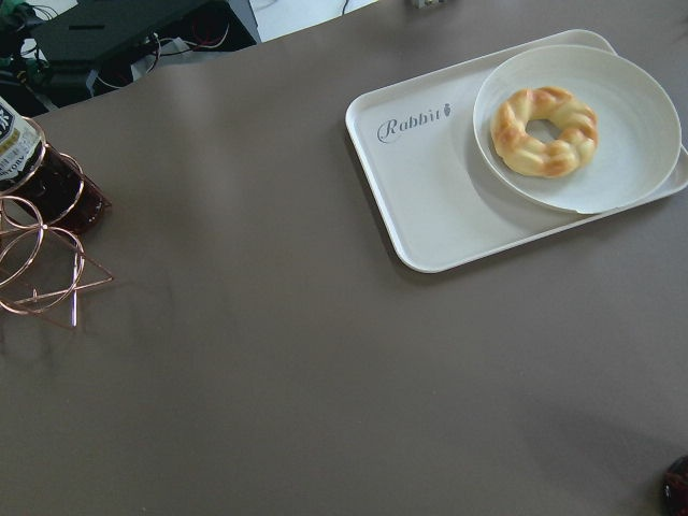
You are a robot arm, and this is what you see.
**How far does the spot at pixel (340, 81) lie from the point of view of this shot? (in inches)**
22.8 in

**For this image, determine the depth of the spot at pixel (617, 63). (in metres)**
0.523 m

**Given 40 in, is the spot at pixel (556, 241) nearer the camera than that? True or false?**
true

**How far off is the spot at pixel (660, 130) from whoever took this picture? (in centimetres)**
49.6 cm

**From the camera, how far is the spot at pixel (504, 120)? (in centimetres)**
50.2 cm

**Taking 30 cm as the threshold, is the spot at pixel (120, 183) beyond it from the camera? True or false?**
true

